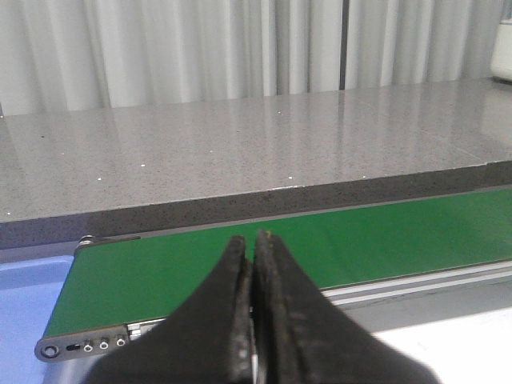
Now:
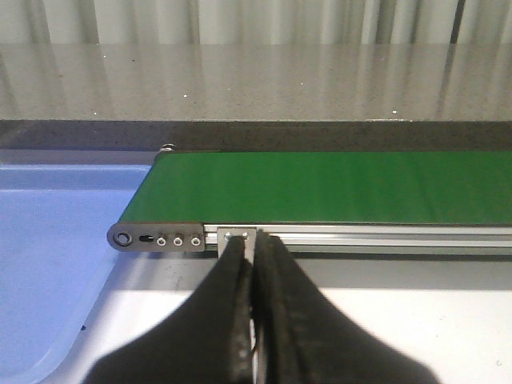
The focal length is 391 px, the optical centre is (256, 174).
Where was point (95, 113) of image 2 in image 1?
[8, 212]
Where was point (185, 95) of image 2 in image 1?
[99, 178]
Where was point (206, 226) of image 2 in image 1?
[129, 326]
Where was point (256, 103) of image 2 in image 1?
[169, 181]
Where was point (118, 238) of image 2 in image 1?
[45, 351]
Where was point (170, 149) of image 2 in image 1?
[88, 241]
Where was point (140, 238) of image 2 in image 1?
[67, 348]
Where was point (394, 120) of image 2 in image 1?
[290, 187]
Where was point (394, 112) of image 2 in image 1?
[290, 178]
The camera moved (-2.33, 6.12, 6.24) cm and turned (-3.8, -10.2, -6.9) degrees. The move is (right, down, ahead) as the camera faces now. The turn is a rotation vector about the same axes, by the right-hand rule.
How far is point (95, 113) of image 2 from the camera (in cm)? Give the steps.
In image 1: (8, 212)
Lens distortion: small
Corrected for the turn = (8, 212) rotated by (3.8, 10.2, 6.9) degrees = (96, 160)
Shift in y = 160 - 113 = 47 px
Pixels from centre = 160 - 174 = -14 px
Depth = (focal length * move down - pixels from centre * move ahead) / shift = (391 * 6.12 - (-14) * 6.24) / 47 = (2392.92 - (-87.36)) / 47 = 2480.28 / 47 = 52.8 cm
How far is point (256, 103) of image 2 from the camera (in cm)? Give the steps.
In image 1: (169, 181)
Lens distortion: small
Corrected for the turn = (169, 181) rotated by (3.8, 10.2, 6.9) degrees = (241, 149)
Shift in y = 149 - 103 = 46 px
Pixels from centre = 149 - 174 = -25 px
Depth = (focal length * move down - pixels from centre * move ahead) / shift = (391 * 6.12 - (-25) * 6.24) / 46 = (2392.92 - (-156)) / 46 = 2548.92 / 46 = 55.4 cm
